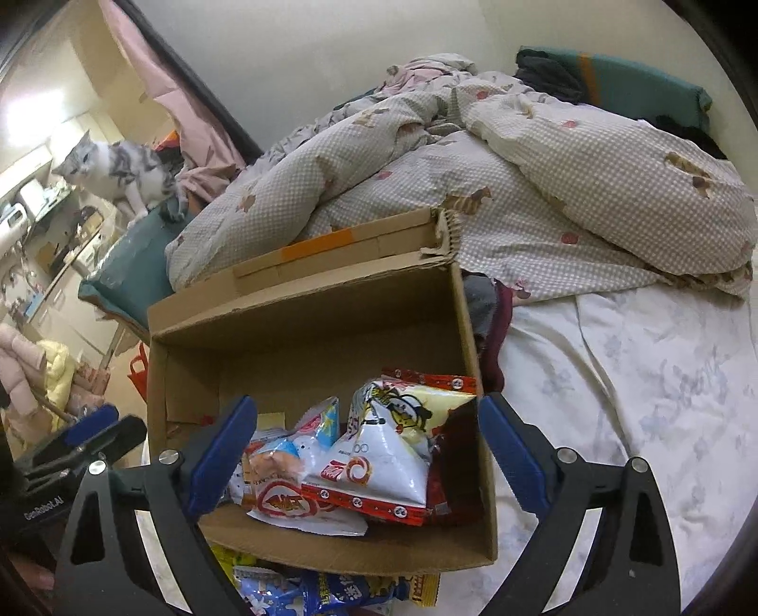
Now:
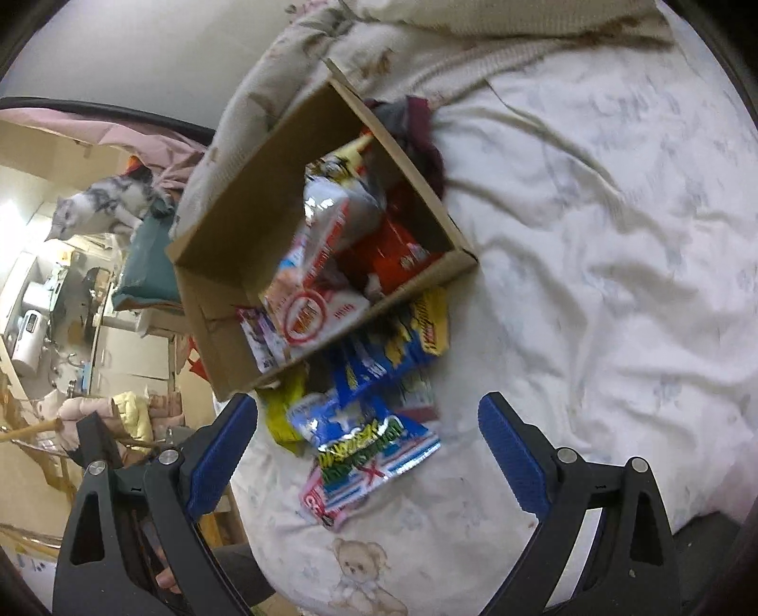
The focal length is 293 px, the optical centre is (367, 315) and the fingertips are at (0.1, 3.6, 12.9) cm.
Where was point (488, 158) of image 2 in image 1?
[545, 400]
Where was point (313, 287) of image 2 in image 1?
[314, 496]
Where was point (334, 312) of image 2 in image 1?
[324, 516]
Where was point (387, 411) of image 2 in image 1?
out of view
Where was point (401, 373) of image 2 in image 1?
[374, 601]
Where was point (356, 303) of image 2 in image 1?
[353, 524]
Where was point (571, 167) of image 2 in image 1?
[615, 454]
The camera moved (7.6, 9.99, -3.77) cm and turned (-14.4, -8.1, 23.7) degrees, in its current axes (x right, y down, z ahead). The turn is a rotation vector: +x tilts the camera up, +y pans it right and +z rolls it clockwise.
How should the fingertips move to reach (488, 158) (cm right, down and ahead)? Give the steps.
In image 1: (545, 400)
Lens distortion: too large to triangulate
Depth ≈ 22.8 cm
Right of the camera ≈ 11.3 cm
Down from the camera ≈ -14.7 cm
Offset = (right, down, depth) - fingertips = (11.3, -14.7, 22.8) - (0.1, 3.6, 12.9) = (11.2, -18.3, 9.9) cm
Between the fingers? no
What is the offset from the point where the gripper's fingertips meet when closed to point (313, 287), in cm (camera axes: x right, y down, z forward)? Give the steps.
In image 1: (314, 496)
Lens distortion: too large to triangulate
Depth ≈ 23.7 cm
Right of the camera = (x - centre x) × depth / focal length = (313 - 367) × 23.7 / 293 = -4.4 cm
Down from the camera = (y - centre y) × depth / focal length = (287 - 315) × 23.7 / 293 = -2.3 cm
Offset = (right, down, depth) - fingertips = (-4.4, -2.3, 23.7) - (0.1, 3.6, 12.9) = (-4.5, -5.9, 10.8) cm
Between the fingers? no
